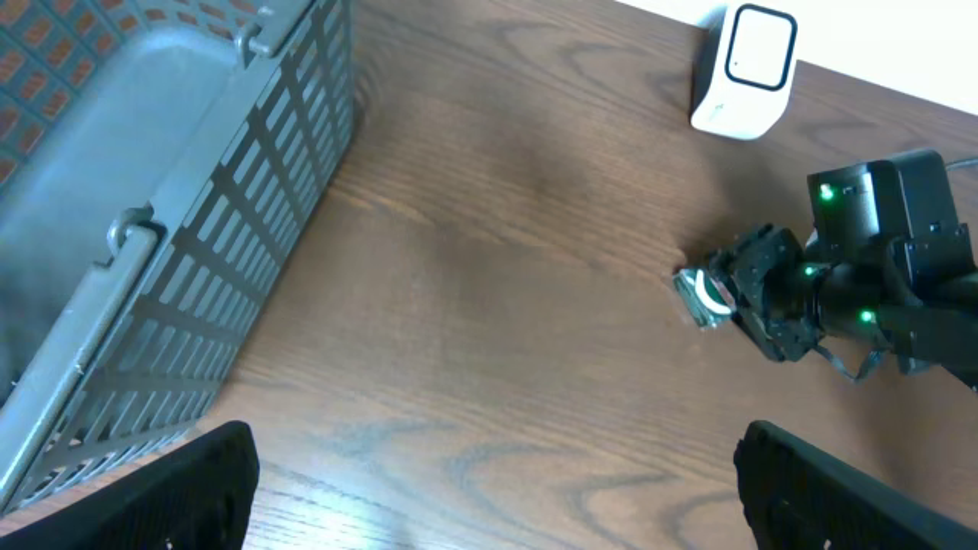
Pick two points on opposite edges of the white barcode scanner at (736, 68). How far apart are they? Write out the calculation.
Physical span ≈ 9.9 cm
Opposite edges: (699, 60), (790, 81)
Span in the image = √((790 − 699)² + (81 − 60)²) = 93 px
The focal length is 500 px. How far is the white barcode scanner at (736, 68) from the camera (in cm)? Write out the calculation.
Depth = focal length × physical span ÷ span in the image = 500 × 9.9 ÷ 93 = 53.2 cm
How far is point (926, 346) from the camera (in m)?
0.269
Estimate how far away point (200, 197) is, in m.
0.246
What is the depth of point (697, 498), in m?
0.474
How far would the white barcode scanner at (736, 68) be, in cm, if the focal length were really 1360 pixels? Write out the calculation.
Depth = focal length × physical span ÷ span in the image = 1360 × 9.9 ÷ 93 = 144.8 cm
